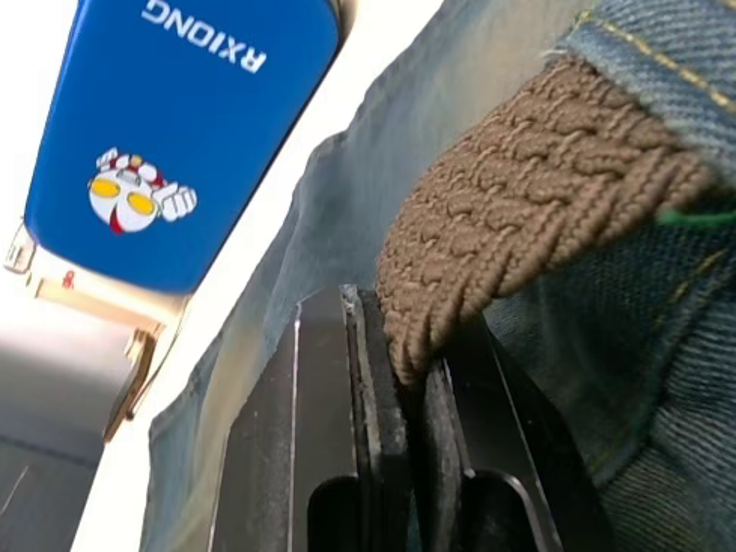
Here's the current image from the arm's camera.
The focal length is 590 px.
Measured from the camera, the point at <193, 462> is 0.41 m away.
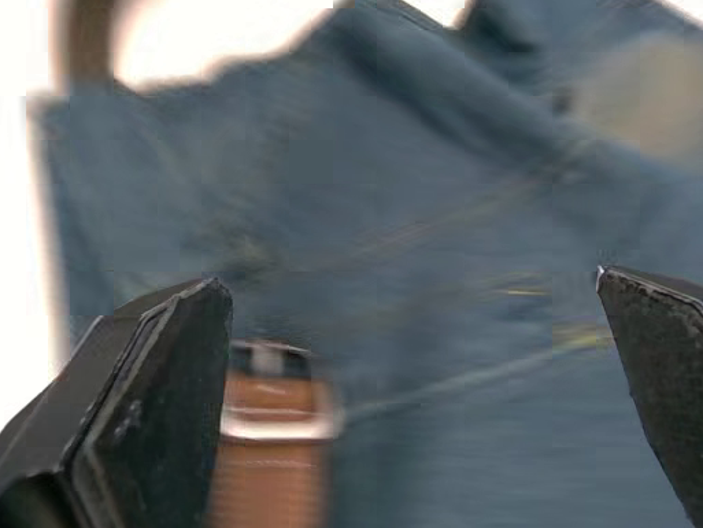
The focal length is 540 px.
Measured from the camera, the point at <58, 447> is 0.06 m away.
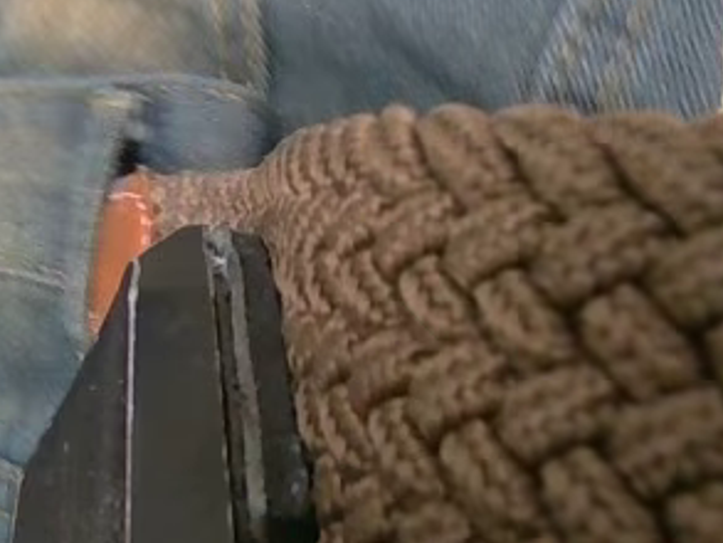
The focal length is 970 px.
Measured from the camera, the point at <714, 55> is 0.14 m away.
